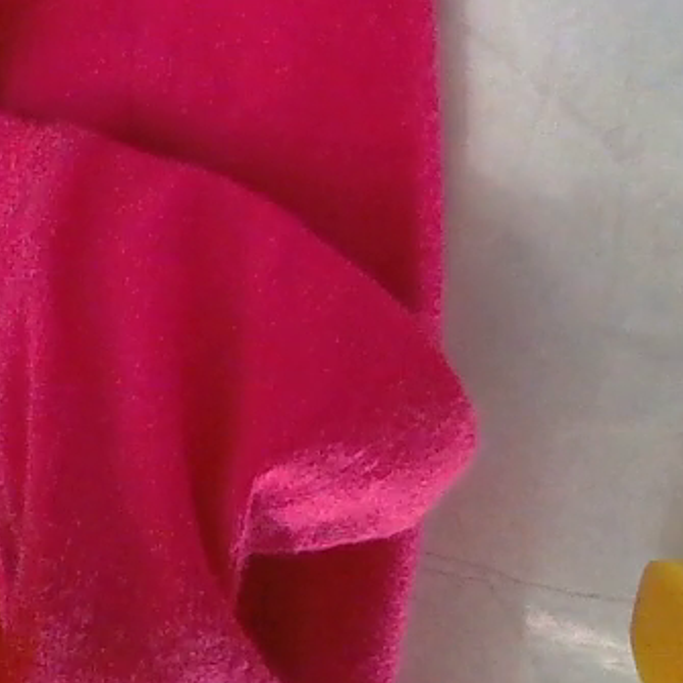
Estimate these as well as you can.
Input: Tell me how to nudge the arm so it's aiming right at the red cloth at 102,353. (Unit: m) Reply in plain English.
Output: Shift it 0.023 metres left and 0.030 metres up.
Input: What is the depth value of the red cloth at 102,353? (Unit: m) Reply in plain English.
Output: That's 0.085 metres.
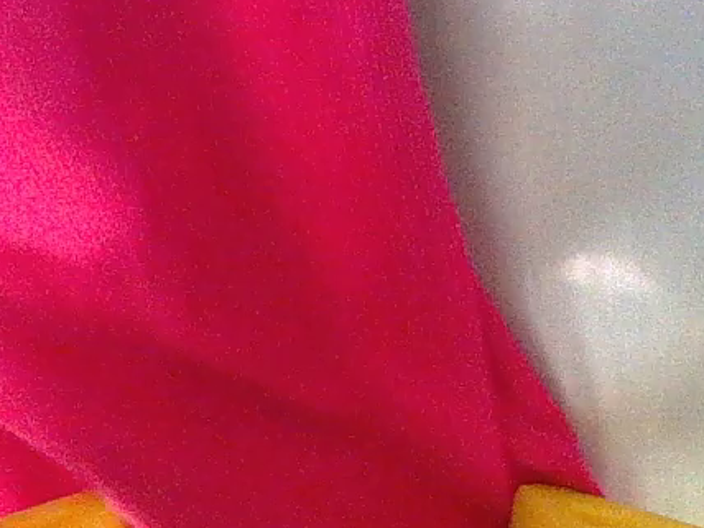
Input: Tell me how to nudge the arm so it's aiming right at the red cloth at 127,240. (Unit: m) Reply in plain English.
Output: Shift it 0.027 metres left and 0.037 metres up.
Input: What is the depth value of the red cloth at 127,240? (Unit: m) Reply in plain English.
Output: That's 0.089 metres.
